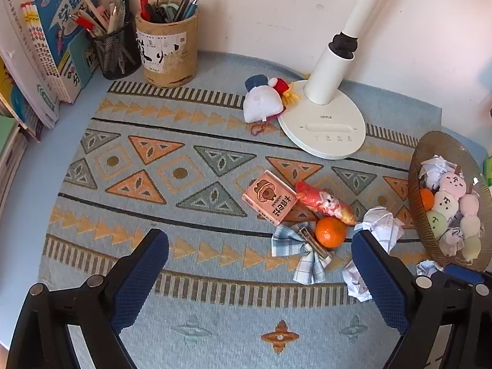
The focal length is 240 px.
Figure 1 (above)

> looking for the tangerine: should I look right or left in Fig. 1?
right
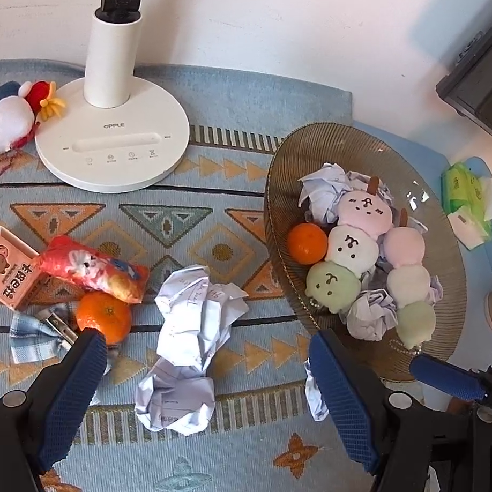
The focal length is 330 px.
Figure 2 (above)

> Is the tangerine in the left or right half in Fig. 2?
left
